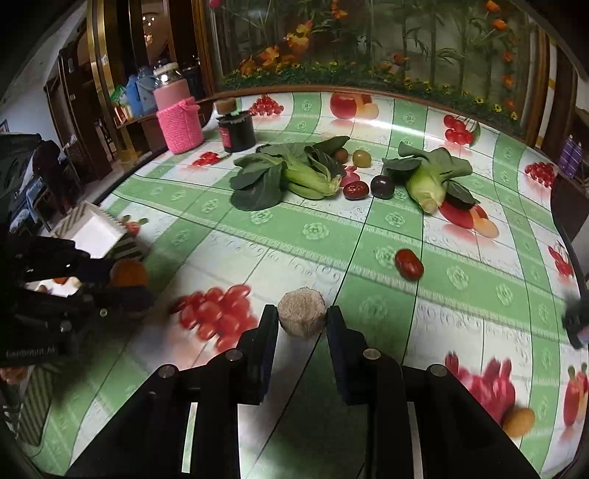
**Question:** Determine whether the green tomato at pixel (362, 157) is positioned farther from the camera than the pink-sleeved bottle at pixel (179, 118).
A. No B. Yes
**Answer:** A

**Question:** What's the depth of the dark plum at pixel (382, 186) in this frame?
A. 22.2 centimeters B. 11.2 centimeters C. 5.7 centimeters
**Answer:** A

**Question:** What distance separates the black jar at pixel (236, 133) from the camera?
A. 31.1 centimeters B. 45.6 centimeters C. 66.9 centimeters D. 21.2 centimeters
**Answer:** A

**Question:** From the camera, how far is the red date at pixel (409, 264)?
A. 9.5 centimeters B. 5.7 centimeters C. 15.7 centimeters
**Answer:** C

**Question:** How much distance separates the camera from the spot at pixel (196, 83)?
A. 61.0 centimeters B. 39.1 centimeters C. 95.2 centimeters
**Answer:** C

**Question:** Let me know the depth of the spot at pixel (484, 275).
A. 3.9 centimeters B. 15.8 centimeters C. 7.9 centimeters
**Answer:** B

